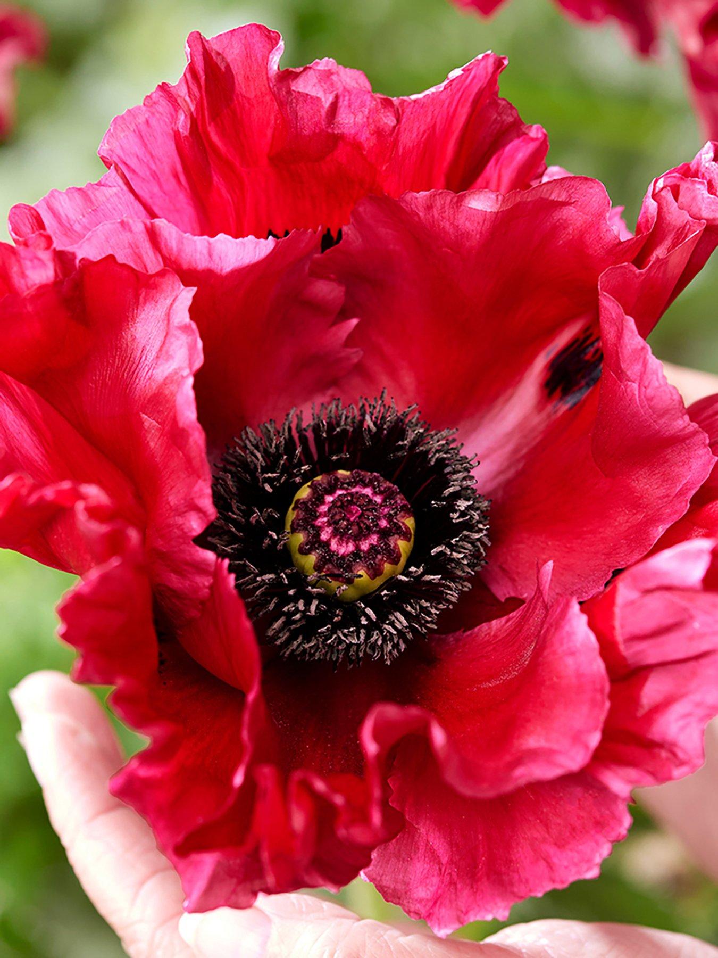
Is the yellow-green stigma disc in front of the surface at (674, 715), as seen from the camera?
Nope

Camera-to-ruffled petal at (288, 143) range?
24cm

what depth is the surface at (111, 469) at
22cm

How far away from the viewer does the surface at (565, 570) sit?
24cm

